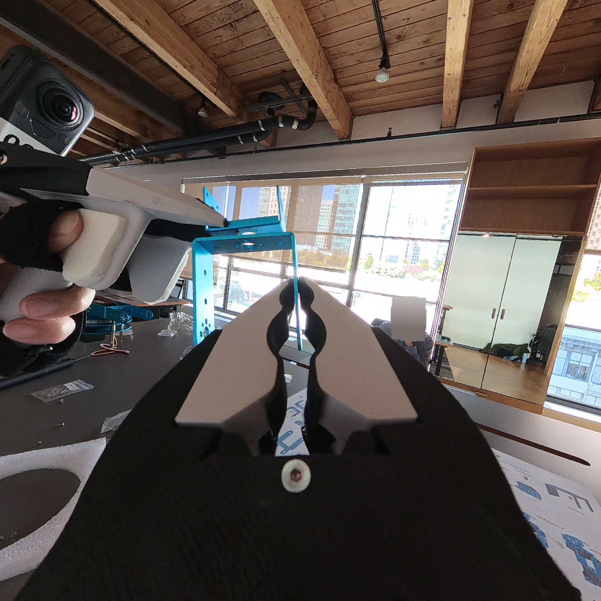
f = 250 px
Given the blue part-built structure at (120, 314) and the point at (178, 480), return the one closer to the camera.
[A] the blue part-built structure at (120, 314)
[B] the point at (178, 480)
B
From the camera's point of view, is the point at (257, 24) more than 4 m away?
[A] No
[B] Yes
A
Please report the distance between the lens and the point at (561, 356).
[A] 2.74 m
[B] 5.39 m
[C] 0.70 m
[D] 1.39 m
A
